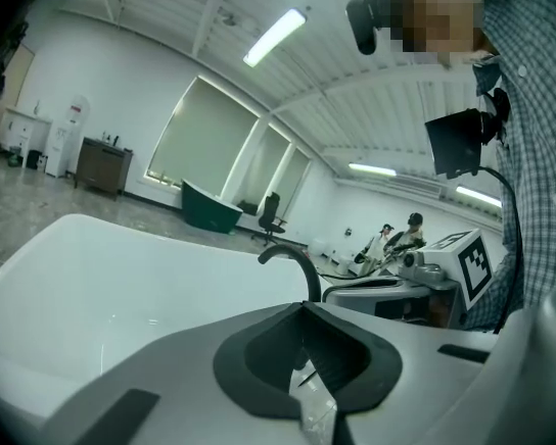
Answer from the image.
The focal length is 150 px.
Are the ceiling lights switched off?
No, the ceiling lights are on.
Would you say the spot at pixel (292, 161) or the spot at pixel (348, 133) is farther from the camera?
That would be the spot at pixel (292, 161).
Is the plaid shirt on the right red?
No, the plaid shirt is blue.
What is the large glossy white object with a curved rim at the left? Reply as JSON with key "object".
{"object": "bathtub"}
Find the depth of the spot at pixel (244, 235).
3.56 meters.
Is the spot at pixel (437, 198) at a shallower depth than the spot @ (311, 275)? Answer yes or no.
No.
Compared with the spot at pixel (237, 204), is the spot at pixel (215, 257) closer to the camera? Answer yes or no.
Yes.
